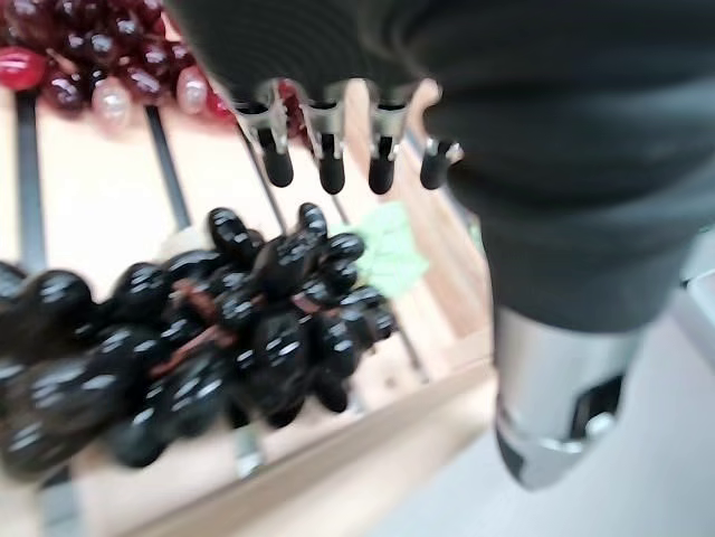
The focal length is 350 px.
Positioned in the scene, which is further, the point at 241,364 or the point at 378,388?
the point at 378,388

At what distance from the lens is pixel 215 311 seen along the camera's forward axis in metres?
0.14

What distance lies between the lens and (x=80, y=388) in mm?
105

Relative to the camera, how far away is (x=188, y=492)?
5.80 inches

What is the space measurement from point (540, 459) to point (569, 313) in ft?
0.15

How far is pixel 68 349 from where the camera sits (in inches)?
4.84

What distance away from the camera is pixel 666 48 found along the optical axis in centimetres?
3.9

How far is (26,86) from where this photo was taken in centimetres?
20.1

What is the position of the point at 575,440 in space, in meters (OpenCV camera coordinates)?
(0.050, 0.036, 0.084)

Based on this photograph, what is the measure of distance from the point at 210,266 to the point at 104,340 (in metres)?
0.06

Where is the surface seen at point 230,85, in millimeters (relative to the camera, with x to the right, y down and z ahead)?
(-31, -47, 82)

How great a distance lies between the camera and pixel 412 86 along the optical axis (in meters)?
0.09

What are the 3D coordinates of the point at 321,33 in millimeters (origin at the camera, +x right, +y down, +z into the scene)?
(-8, -47, 64)

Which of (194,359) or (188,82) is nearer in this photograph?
(194,359)

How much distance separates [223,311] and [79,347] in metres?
0.05

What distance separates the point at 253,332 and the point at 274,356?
0.049ft

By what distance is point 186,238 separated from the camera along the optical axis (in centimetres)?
18.5

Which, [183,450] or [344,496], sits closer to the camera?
[344,496]

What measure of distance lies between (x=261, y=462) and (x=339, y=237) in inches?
4.75

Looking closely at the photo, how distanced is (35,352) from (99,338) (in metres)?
0.02

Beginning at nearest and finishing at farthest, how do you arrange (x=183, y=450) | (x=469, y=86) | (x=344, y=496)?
1. (x=469, y=86)
2. (x=344, y=496)
3. (x=183, y=450)

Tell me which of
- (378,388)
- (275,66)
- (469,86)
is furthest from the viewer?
(378,388)

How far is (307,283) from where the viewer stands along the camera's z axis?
168 millimetres
